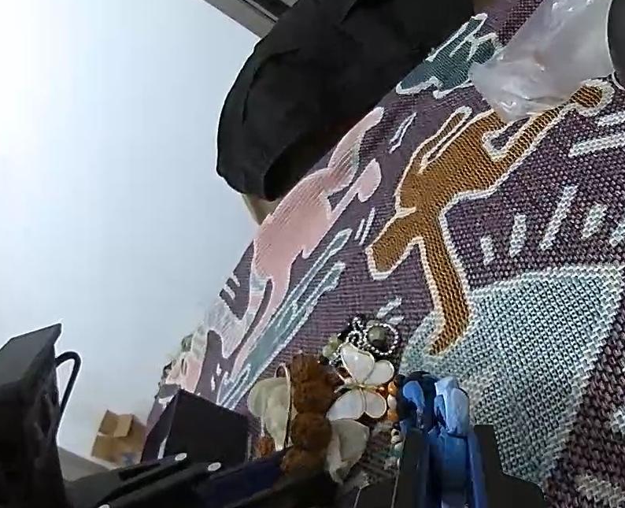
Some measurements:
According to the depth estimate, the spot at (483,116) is 0.28 meters from the camera.
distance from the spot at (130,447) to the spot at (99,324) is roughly 0.79 meters
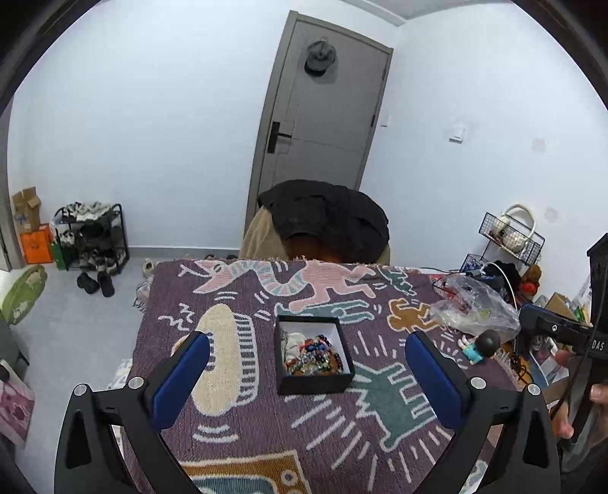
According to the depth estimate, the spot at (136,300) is 0.43 meters from the camera.
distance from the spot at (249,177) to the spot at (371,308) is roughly 1.42 meters
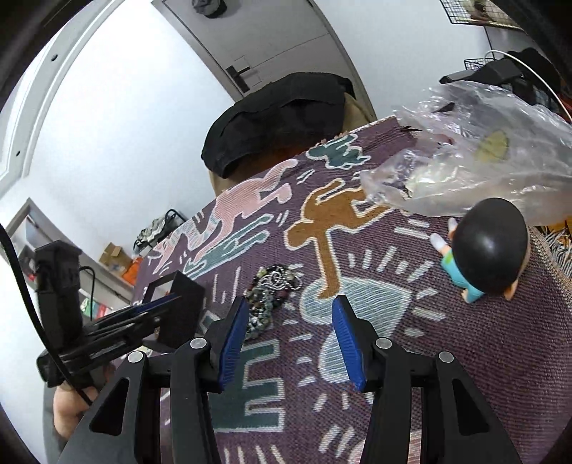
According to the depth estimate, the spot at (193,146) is 1.50 meters from the camera.
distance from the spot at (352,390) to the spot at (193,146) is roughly 1.81 meters
